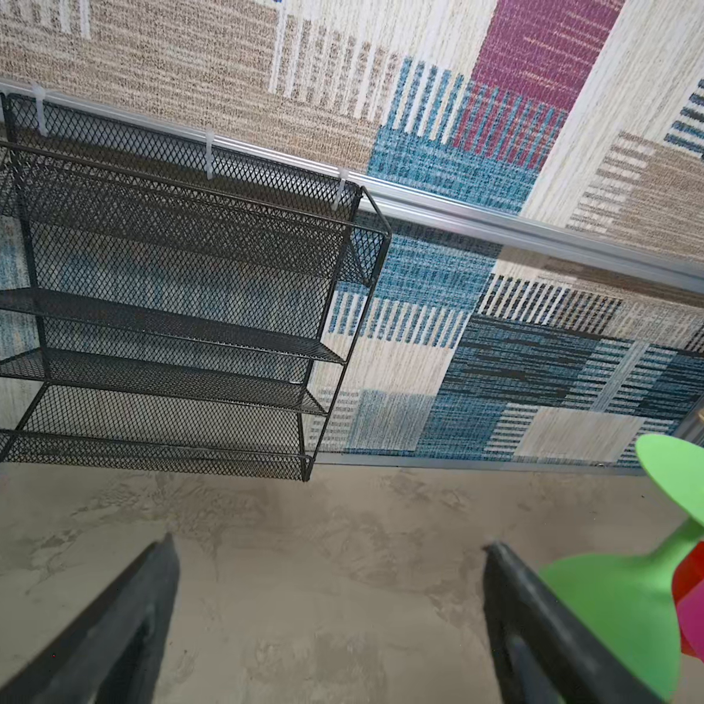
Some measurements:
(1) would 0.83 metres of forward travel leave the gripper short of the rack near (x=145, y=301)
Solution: No.
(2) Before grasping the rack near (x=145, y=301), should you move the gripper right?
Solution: No.
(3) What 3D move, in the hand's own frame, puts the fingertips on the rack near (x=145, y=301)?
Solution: Left 0.220 metres, then down 0.083 metres, then forward 0.375 metres.
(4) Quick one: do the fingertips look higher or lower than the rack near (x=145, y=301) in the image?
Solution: Lower.
